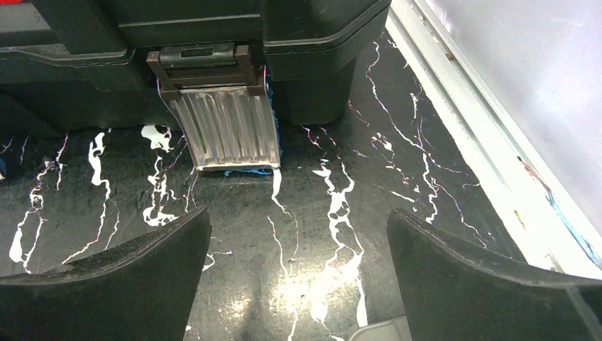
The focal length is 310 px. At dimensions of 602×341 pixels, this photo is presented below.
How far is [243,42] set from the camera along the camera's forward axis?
0.527ft

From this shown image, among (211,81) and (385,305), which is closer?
(211,81)

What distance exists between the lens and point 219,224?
22.7cm

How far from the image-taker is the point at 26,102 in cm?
22.3

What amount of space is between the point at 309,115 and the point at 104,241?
0.181 metres

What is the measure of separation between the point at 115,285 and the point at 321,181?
17.8 centimetres

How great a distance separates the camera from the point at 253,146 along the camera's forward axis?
8.81 inches

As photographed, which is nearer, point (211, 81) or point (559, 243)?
point (211, 81)

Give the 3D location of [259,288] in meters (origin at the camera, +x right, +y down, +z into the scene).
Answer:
(-0.028, 0.076, 0.205)

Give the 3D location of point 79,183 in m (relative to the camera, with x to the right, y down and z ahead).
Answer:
(-0.181, 0.008, 0.248)

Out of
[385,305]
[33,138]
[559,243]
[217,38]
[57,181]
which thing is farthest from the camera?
[33,138]

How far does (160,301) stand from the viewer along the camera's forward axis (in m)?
0.096

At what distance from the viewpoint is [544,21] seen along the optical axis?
23.7cm

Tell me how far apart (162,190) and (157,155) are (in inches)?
1.32

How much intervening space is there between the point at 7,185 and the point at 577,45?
452mm

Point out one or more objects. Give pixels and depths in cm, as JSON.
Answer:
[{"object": "metal rail", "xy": [483, 156], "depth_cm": 25.0}]

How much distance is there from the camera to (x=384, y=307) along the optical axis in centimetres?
19.7

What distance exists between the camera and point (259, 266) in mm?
212
